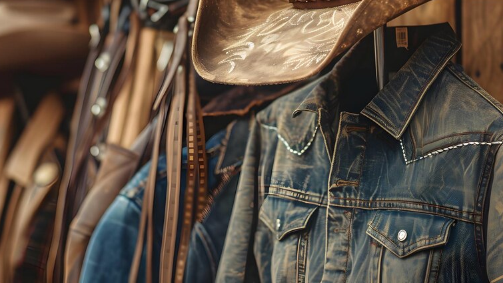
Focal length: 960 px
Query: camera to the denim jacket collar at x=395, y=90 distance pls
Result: about 1189 millimeters
